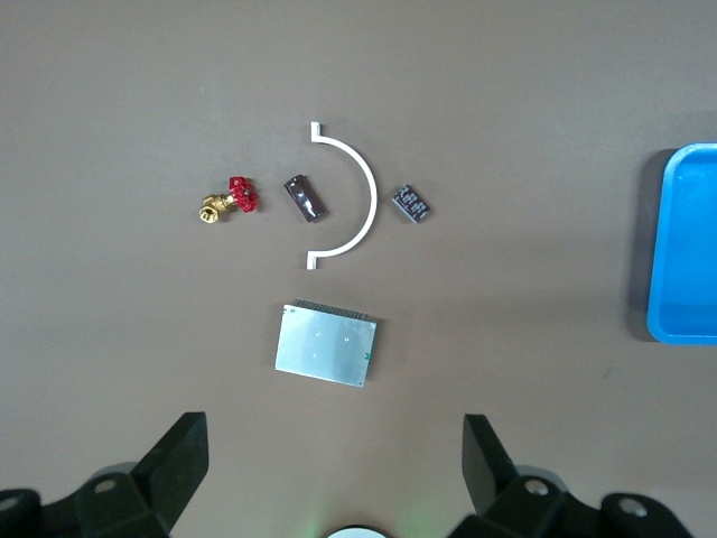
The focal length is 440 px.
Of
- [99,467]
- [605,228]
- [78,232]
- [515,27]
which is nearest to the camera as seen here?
[515,27]

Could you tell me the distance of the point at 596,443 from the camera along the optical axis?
64.9 centimetres

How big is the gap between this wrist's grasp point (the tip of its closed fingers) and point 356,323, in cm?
43.5

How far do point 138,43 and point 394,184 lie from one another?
0.40m

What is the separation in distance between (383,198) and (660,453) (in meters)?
0.56

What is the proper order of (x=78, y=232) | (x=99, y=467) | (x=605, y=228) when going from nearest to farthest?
1. (x=605, y=228)
2. (x=78, y=232)
3. (x=99, y=467)

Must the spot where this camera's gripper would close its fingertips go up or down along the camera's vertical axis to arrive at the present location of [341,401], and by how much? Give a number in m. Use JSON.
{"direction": "down", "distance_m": 0.133}

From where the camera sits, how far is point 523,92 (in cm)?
56.5

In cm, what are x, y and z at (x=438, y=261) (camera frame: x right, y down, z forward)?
(10.8, -1.7, 61.3)

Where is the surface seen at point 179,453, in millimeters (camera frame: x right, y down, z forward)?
(-55, 54, 129)

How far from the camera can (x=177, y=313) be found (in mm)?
653

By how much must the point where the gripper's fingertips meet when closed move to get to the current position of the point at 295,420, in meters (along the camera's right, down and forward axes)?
(-0.093, 0.166, 0.509)

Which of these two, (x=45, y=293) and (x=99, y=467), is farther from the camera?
(x=99, y=467)

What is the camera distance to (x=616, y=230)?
0.59m

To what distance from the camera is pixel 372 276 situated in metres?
0.62

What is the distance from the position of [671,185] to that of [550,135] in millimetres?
161

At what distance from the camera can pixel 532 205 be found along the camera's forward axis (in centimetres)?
59.2

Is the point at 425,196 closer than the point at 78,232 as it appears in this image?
Yes

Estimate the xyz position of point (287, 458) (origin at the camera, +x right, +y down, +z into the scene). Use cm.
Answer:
(-11.8, 29.4, 68.6)

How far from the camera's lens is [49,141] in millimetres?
616

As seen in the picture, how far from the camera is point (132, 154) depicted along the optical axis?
0.61m

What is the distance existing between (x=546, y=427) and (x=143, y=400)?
2.048 feet

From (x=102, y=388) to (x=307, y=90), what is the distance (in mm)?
555

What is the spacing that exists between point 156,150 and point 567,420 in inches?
28.21

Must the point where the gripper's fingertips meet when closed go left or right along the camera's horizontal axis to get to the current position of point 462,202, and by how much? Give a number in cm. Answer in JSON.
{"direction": "right", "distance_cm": 14.8}

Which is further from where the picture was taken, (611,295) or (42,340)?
(42,340)

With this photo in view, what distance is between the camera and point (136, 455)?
0.70 meters
